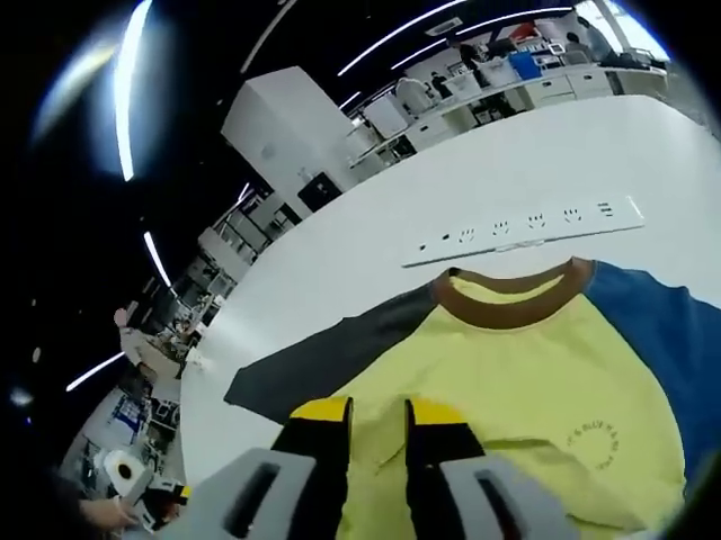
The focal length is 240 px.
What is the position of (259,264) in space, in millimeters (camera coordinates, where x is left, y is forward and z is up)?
(677, 1283, 136)

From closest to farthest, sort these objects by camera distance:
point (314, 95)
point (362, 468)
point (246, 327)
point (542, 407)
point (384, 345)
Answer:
point (542, 407), point (362, 468), point (384, 345), point (246, 327), point (314, 95)

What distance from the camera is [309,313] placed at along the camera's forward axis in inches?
15.55

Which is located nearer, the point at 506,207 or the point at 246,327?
the point at 506,207

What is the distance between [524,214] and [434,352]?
0.19 meters

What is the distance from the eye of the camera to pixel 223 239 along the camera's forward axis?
16.515 ft

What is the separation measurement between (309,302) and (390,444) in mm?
324

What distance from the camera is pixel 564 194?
0.639ft

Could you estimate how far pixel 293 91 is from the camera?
6.746 feet

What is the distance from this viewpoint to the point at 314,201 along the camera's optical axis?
2523 millimetres

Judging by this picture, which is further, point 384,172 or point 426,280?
point 384,172

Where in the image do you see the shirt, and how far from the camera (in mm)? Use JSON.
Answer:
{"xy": [530, 360], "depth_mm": 124}

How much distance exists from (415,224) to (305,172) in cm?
253.1

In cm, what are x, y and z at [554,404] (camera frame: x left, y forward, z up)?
(-10.3, 9.5, -6.7)

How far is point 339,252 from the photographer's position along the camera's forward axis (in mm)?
500

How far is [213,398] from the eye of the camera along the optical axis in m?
0.44

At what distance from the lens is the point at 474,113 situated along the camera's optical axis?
3.13 m

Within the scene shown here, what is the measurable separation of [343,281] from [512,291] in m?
0.28
